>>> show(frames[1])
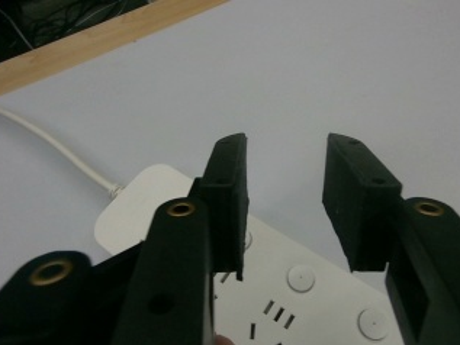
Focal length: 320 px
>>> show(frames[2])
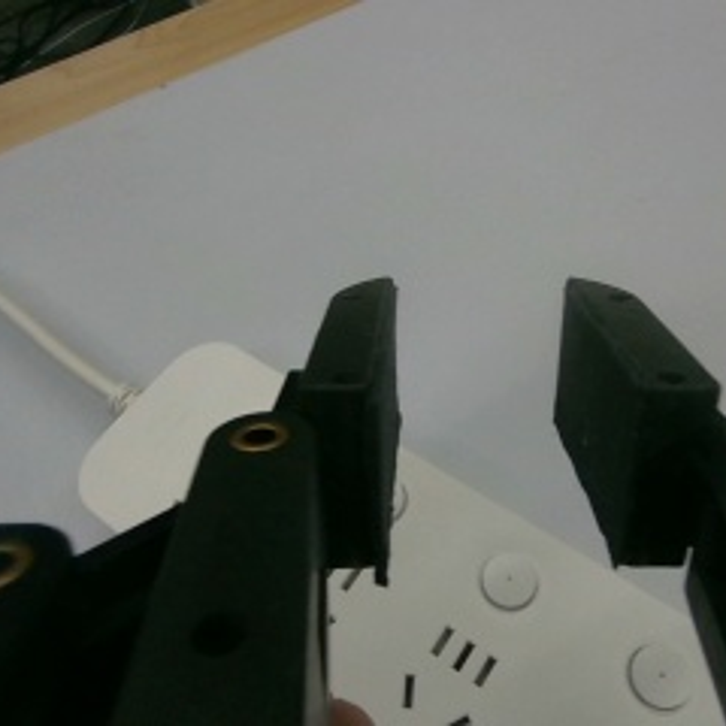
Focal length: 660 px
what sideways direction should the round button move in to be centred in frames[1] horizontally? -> left
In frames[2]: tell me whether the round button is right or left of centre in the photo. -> right
